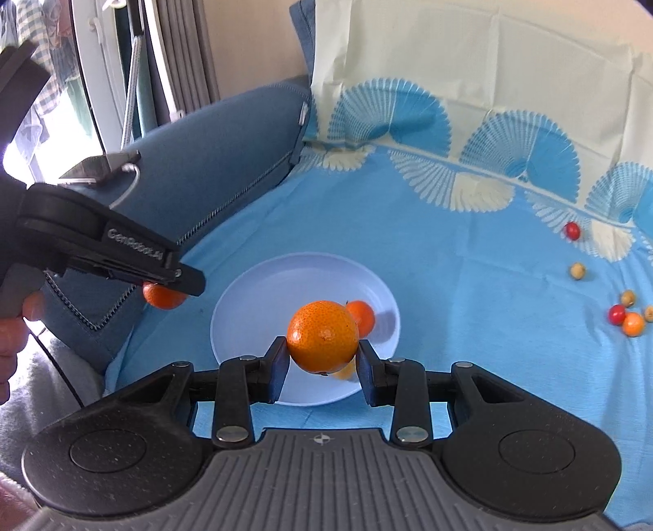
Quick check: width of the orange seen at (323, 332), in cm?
Roughly 3.1cm.
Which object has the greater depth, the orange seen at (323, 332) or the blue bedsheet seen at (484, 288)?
It's the blue bedsheet.
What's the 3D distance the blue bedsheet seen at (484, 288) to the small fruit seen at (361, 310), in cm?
Roughly 17.4cm.
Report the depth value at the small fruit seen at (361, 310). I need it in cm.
It's about 30.3cm away.
